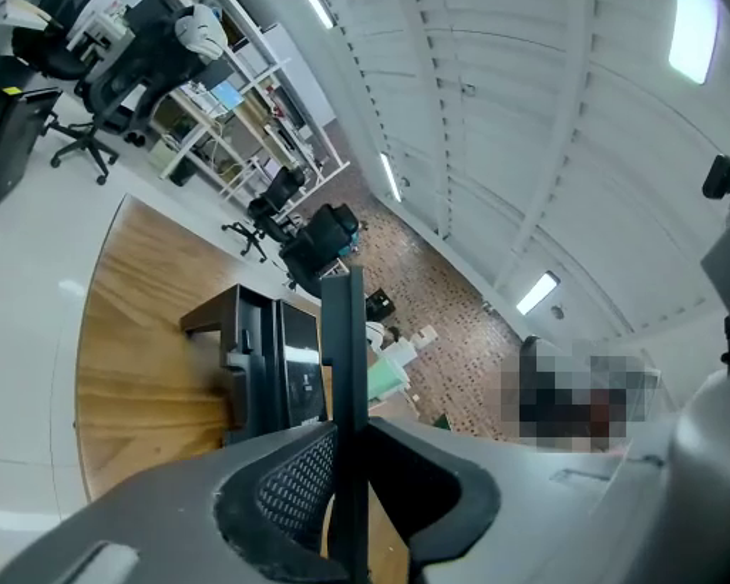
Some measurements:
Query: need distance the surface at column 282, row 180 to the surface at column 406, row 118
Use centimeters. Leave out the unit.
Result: 199
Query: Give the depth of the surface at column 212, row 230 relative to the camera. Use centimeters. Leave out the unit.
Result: 177
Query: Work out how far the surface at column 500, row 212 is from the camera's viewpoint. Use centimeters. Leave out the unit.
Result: 247
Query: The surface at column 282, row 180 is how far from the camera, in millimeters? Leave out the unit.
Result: 2144
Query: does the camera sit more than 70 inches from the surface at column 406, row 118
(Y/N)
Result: Y
